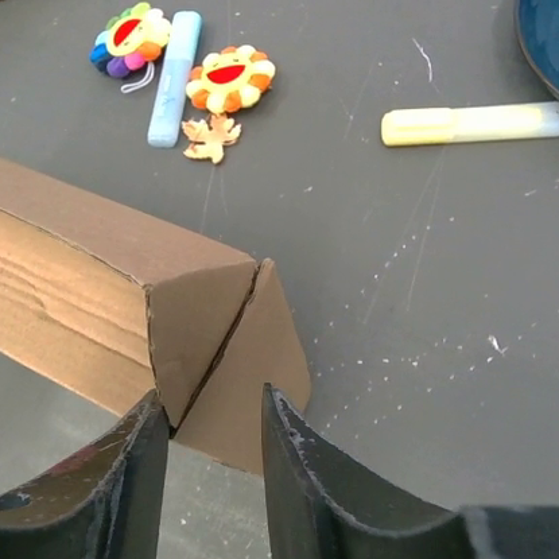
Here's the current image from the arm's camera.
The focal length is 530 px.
Q1. Which half of the frame is the better place to drop a tool that must not touch the flower toy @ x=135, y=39, left or right?
A1. right

Q2. For a person standing where the camera is and facing the same way, which hand, left or right, is farther from the flower toy?
A2. right

